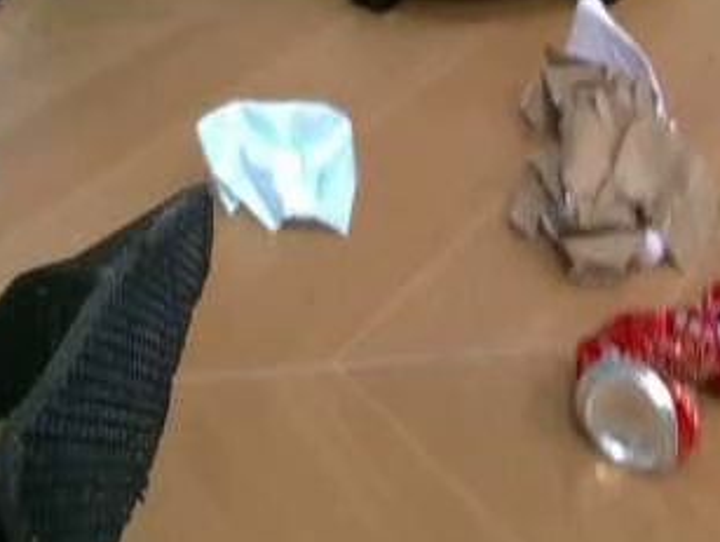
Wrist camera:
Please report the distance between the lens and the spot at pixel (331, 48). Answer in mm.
751 mm

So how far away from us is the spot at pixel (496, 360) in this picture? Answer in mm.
480 mm

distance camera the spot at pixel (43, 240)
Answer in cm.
63.6 cm

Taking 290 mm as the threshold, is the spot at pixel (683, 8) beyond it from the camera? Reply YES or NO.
YES

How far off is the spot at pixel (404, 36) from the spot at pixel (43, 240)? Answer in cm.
35.0 cm

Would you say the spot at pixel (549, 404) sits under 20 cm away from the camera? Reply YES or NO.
NO

